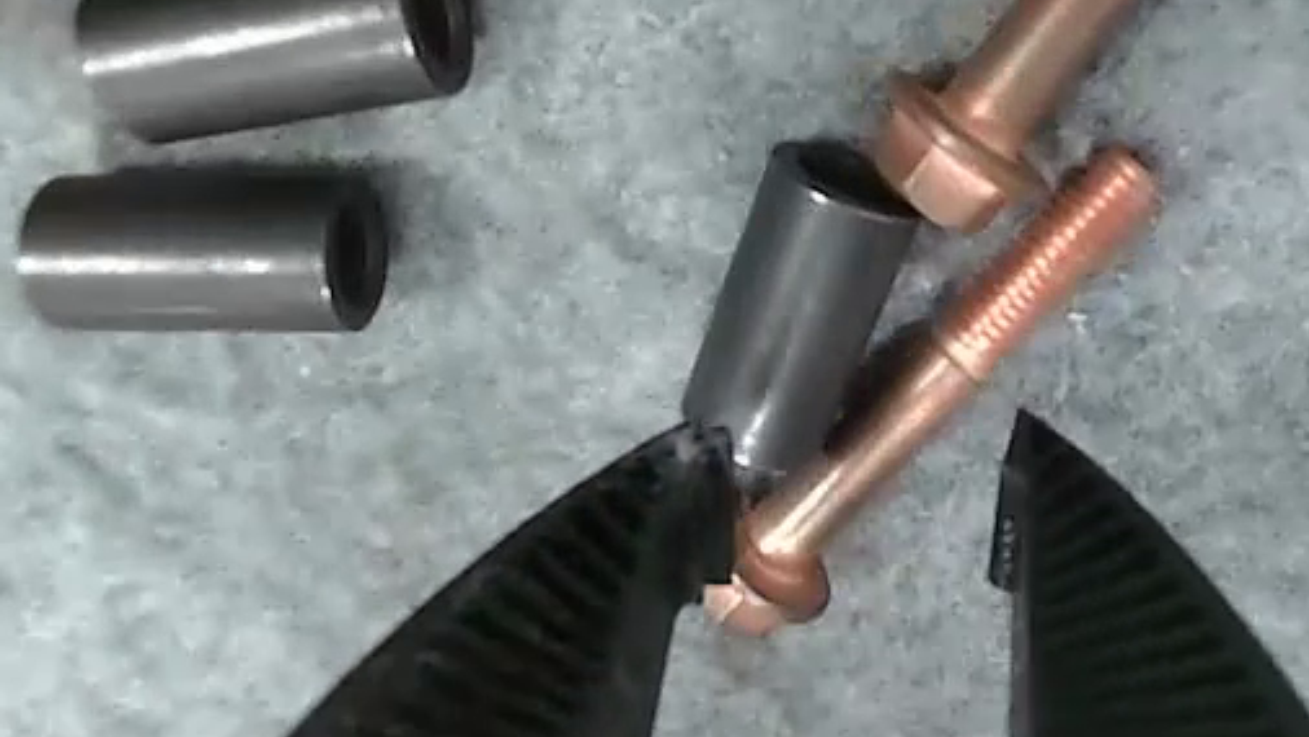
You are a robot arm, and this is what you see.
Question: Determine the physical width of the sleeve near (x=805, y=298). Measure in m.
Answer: About 0.018m

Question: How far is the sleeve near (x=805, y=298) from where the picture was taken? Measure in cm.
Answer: About 12.5cm

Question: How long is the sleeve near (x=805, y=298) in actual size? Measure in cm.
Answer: About 4.0cm

